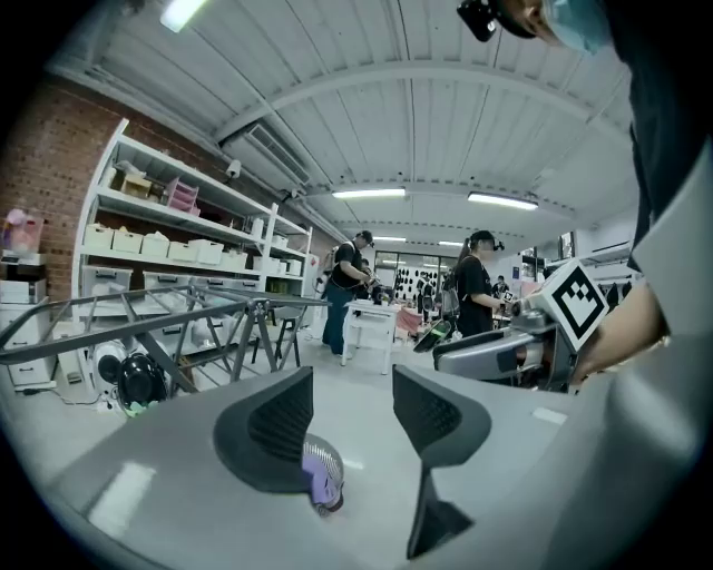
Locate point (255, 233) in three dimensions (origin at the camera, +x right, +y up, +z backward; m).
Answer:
(-1.262, 0.664, -1.895)

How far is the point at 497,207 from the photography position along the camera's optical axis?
2560 mm

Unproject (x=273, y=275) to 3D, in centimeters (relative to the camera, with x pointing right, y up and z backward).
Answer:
(-118.8, 14.6, -229.3)

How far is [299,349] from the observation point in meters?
2.21

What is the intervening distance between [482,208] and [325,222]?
11.538ft

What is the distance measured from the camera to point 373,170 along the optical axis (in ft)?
7.86

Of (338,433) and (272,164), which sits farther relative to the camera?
(272,164)

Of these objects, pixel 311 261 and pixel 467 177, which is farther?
pixel 311 261

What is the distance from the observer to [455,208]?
3.08 m

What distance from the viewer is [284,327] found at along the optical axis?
1.37 m

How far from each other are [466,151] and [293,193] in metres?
2.60

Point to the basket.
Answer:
[324,473]

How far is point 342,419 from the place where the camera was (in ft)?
3.40

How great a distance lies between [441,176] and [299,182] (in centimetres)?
234.7

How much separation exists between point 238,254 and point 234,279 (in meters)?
0.45

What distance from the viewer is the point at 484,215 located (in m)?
3.00

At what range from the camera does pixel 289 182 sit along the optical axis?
2.39 metres

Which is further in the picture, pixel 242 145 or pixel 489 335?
pixel 242 145
